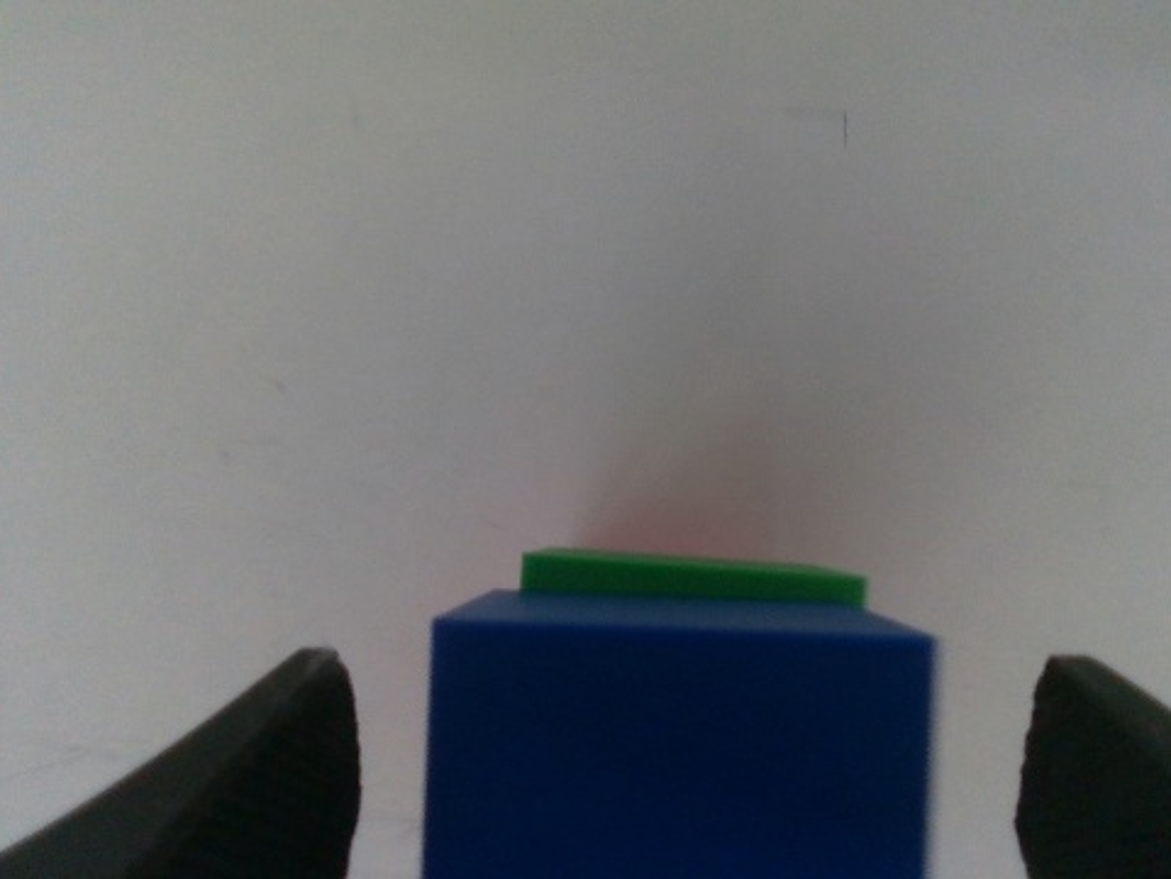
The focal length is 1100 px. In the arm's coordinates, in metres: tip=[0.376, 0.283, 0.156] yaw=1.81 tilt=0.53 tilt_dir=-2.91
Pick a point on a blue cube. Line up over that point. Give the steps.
Blue cube: pixel (679, 743)
Going straight down, the gripper lands at: (678, 737)
Error right in the image ≈ 0.000 m
Error up in the image ≈ -0.001 m
Image right, in the arm's axes = (cos(yaw), sin(yaw)) = (cos(1.81), sin(1.81)) = (-0.237, 0.972)
Image up, in the arm's axes = (-sin(yaw), cos(yaw)) = (-0.972, -0.237)
Move = error right * image right + error up * image up = 0.000 * (-0.237, 0.972) + (-0.001) * (-0.972, -0.237) = (0.001, 0.000) m
Target = tip + move = (0.376, 0.283) + (0.001, 0.000) = (0.377, 0.283) m
Length of the move = sqrt(0.001^2 + 0.000^2) = 0.001 m
Already lined up (within 0.02 m)? 0.001 < 0.02, so yes
